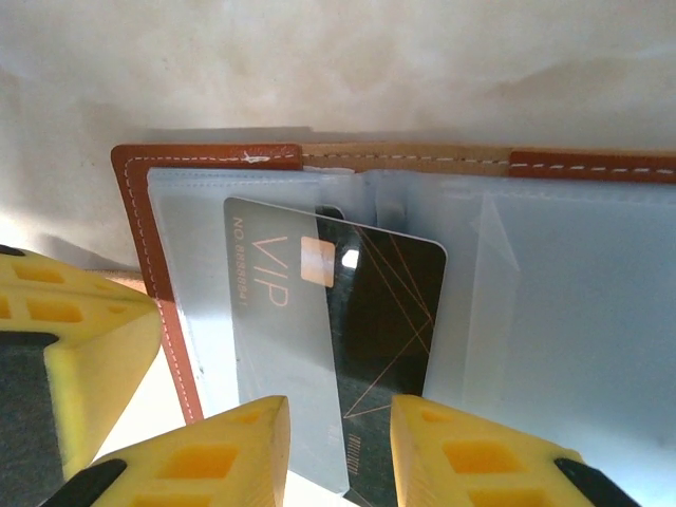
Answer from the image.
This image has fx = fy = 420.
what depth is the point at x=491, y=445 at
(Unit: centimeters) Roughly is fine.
It's 7 cm away.
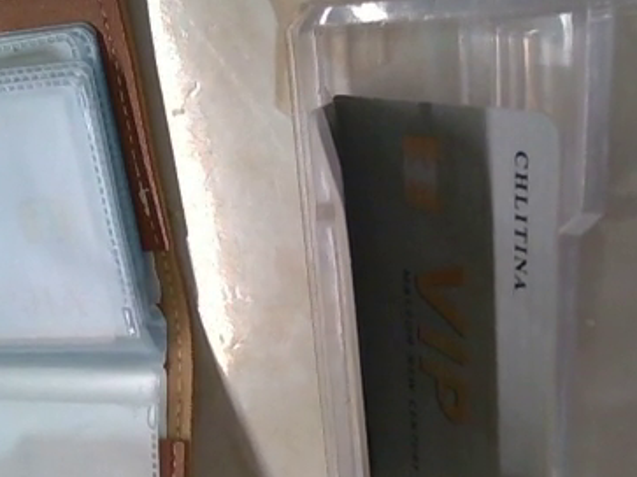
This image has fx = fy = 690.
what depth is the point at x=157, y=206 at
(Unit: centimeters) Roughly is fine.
It's 15 cm away.
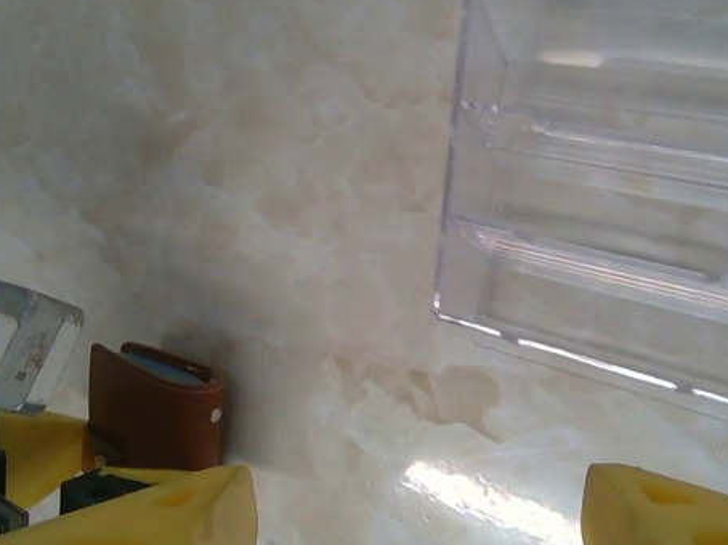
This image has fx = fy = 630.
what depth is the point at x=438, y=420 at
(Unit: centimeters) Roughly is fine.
It's 26 cm away.
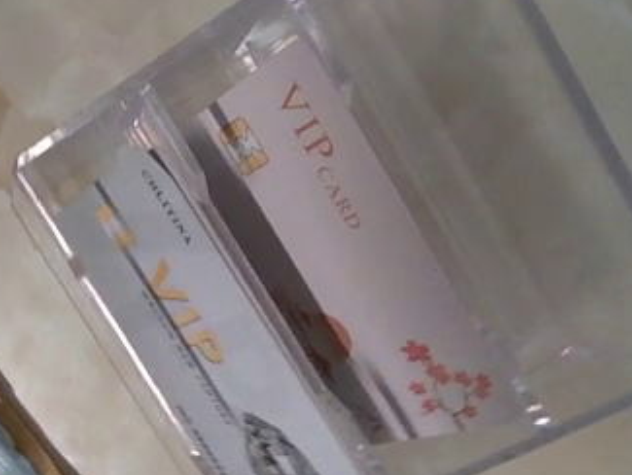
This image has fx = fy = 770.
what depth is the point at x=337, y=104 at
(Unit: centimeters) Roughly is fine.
It's 14 cm away.
